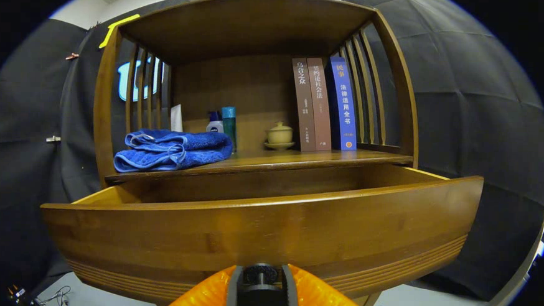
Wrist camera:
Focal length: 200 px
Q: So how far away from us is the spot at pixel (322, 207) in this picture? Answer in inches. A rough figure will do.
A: About 5 in.
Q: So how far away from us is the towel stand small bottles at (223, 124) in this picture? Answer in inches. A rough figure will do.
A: About 21 in.
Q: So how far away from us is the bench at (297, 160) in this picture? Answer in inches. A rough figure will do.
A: About 12 in.
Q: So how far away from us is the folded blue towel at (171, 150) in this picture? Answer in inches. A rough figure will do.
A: About 12 in.
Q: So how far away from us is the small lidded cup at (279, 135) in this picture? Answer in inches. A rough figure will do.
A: About 21 in.
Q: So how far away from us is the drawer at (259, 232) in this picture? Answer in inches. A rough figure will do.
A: About 5 in.
